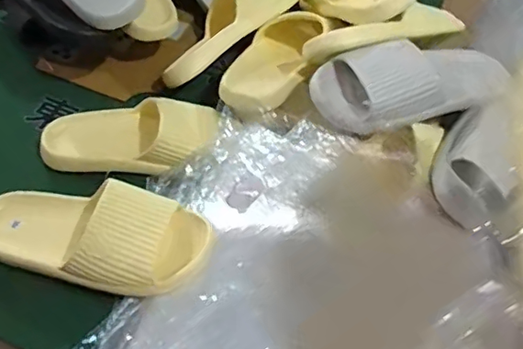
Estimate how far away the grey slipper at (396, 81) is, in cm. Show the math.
Edge pixels: (316, 109), (494, 58)
Actual span across the view ≈ 22.2 cm
Apparent span = √((494 − 316)² + (109 − 58)²) = 185 px
Focal length ≈ 540 px
Depth = focal length × actual span / apparent span = 540 × 22.2 / 185 = 64.8 cm
